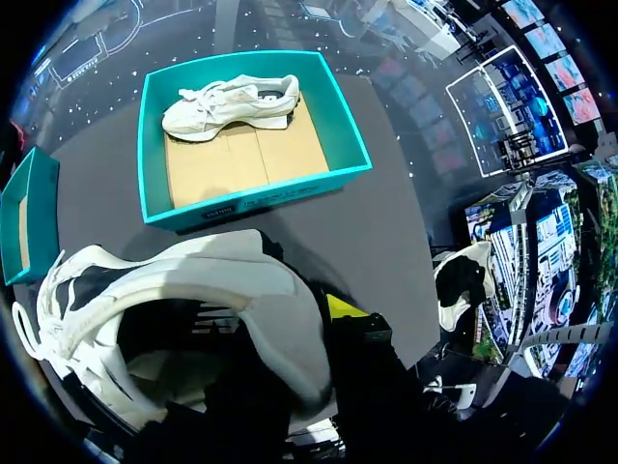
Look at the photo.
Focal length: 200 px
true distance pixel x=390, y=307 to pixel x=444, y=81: 4.225 meters.
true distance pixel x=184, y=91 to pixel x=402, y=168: 0.593 meters.
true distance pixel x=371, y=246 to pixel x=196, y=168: 0.435 meters.
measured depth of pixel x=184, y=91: 0.274 meters.
